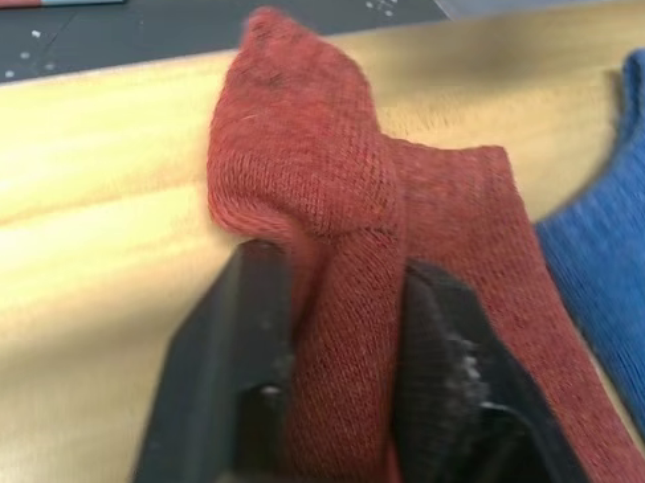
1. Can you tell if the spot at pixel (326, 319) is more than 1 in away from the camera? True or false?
True.
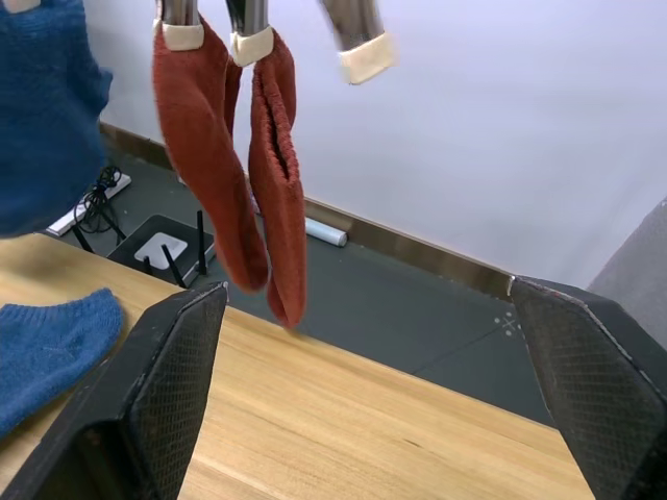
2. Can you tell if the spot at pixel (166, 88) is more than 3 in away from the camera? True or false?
True.
